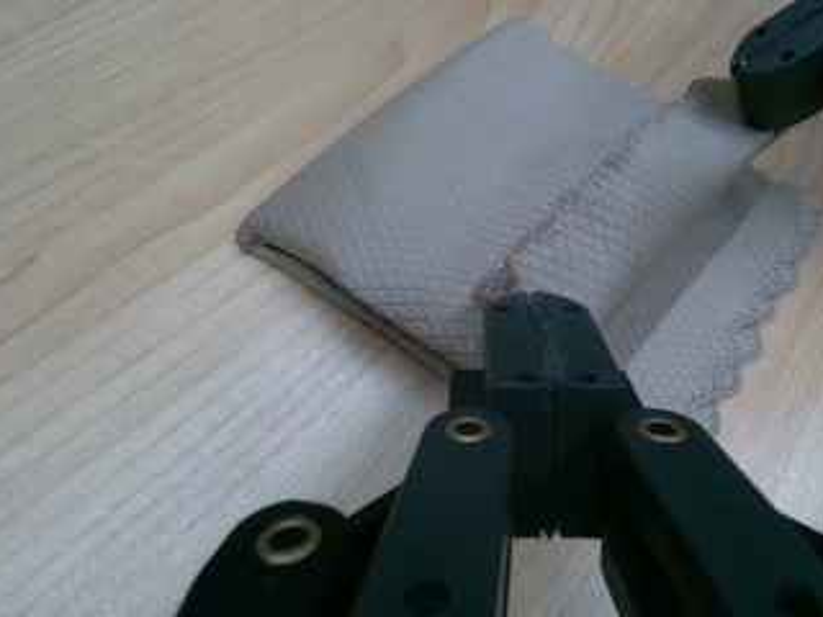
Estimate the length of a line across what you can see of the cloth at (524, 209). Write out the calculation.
Actual size ≈ 13.3 cm
Endpoints: (327, 151), (788, 287)
Size in the image = √((788 − 327)² + (287 − 151)²) = 481 px
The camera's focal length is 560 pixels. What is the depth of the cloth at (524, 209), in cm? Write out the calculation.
Depth = focal length × actual size / size in the image = 560 × 13.3 / 481 = 15.5 cm
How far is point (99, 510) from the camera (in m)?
0.11
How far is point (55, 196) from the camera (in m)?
0.15
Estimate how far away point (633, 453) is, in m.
0.07
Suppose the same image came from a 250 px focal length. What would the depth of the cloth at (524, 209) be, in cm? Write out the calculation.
Depth = focal length × actual size / size in the image = 250 × 13.3 / 481 = 6.9 cm
